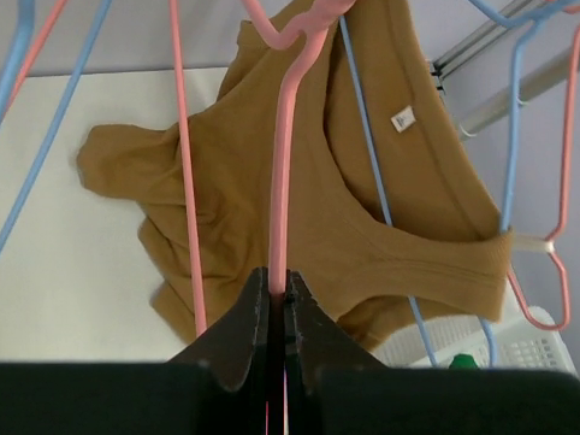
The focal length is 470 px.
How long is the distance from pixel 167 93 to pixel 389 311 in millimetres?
407

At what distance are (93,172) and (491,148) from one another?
684 mm

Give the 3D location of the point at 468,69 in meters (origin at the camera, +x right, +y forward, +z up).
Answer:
(0.332, 0.866, 0.275)

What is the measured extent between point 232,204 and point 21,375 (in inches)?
21.75

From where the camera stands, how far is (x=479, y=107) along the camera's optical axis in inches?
16.94

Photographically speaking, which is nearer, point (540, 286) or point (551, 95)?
point (551, 95)

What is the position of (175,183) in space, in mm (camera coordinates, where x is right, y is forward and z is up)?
(-135, 550, 40)

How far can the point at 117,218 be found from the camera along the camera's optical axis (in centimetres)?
52.8

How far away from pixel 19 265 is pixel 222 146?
253 mm

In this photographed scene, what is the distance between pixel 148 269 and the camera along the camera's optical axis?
20.80 inches

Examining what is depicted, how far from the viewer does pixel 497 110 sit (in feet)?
1.357

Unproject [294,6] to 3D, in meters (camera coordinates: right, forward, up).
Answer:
(0.003, 0.386, 0.175)

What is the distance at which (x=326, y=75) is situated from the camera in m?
0.357

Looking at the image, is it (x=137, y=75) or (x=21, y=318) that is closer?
(x=21, y=318)

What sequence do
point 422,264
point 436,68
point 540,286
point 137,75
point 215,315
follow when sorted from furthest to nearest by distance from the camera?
point 436,68 → point 540,286 → point 137,75 → point 215,315 → point 422,264

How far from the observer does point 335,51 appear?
35.1cm

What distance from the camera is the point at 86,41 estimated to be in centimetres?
50.0

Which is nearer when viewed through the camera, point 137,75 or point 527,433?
point 527,433

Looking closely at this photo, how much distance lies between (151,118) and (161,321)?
246 mm

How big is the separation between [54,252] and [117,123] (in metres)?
0.169

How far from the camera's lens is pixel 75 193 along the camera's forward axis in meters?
0.514

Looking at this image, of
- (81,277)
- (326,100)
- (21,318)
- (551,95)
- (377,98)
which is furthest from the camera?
(551,95)

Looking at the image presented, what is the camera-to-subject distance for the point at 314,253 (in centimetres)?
40.3
